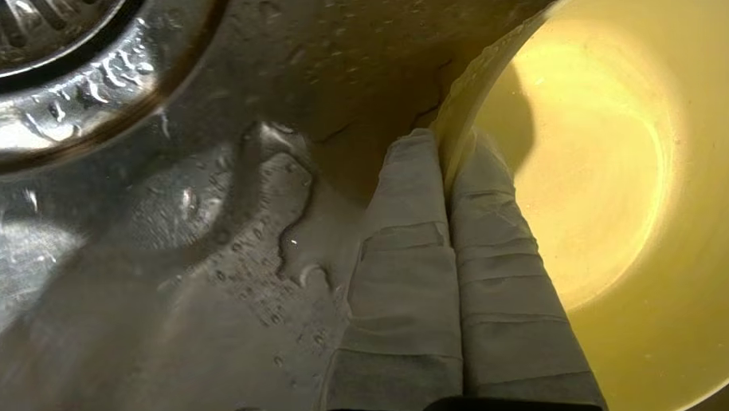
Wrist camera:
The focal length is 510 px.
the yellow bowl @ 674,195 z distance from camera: 18 cm
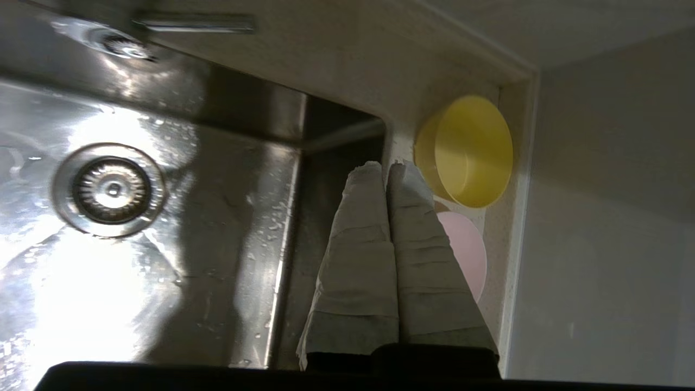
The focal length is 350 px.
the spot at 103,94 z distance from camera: 41 cm
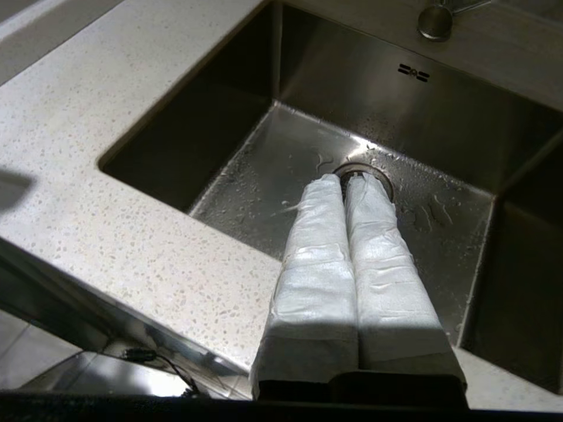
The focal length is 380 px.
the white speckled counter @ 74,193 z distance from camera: 39 cm
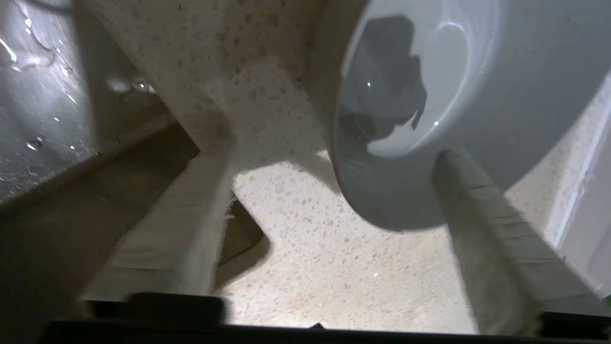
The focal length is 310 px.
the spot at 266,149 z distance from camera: 15 cm
